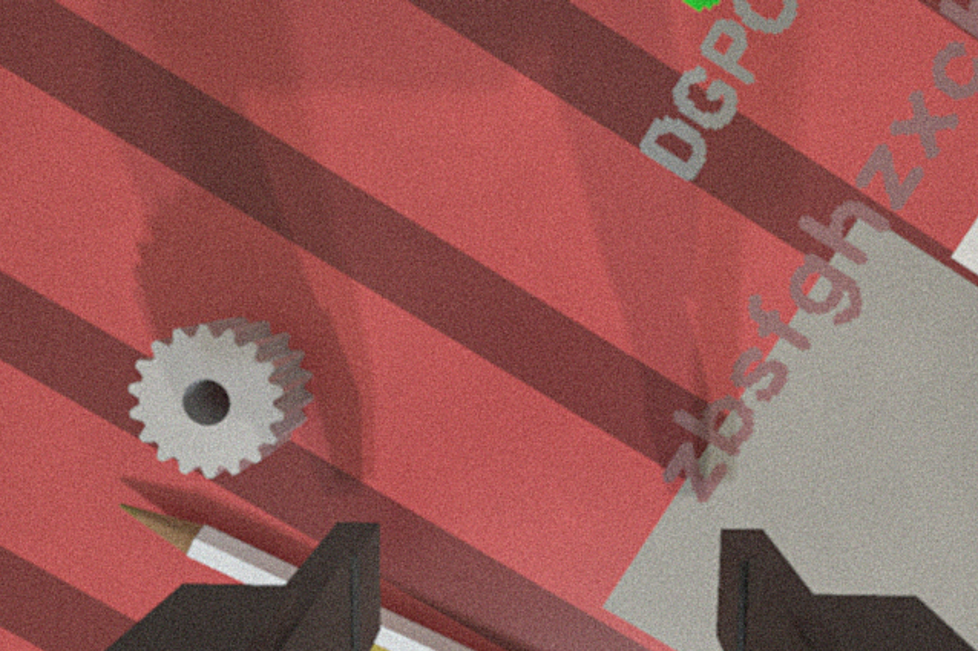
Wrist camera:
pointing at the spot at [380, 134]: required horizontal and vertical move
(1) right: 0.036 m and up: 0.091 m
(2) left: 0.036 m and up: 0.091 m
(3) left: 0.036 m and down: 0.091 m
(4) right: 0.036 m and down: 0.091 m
(2)

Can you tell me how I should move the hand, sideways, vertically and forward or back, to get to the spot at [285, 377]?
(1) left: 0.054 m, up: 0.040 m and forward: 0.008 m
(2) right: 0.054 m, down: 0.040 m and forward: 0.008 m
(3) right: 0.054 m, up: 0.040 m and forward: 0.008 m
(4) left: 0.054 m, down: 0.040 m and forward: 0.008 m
(1)

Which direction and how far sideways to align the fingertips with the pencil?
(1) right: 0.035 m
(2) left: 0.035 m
(2)

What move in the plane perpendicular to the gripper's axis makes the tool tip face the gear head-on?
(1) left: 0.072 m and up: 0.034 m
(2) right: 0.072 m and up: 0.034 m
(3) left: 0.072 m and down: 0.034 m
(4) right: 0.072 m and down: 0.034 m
(1)

